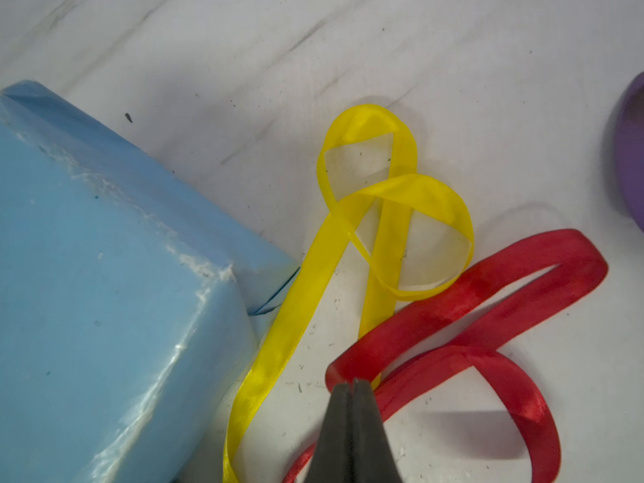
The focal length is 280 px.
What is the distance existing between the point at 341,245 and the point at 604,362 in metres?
0.155

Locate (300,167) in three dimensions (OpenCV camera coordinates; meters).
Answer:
(-0.013, -0.044, 0.182)

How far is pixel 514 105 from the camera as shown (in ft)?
0.516

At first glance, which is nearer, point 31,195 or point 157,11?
point 31,195

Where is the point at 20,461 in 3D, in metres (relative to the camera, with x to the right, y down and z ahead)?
(-0.107, 0.073, 0.114)

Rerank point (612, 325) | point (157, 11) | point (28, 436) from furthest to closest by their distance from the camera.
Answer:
point (157, 11), point (612, 325), point (28, 436)

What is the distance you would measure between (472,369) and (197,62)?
0.831 feet

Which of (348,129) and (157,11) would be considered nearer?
(348,129)

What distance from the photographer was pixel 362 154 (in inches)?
6.86

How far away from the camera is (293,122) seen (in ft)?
0.607

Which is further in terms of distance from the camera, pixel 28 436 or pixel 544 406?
pixel 544 406

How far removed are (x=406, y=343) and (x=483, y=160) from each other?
11.0cm

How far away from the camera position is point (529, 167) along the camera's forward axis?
0.153 m

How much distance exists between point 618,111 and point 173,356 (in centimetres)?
24.8

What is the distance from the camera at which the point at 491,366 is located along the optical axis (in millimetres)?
148

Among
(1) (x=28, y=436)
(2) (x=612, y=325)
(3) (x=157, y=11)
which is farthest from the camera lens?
(3) (x=157, y=11)

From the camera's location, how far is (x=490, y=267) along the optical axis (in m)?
0.154

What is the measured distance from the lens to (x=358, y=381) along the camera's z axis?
9.3 cm

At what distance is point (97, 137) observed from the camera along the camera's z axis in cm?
13.7

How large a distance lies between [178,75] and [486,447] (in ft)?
0.948

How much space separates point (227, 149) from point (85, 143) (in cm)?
7.7

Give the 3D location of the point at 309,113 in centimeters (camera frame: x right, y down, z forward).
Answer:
(-0.7, -7.7, 18.3)

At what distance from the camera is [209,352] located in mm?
119
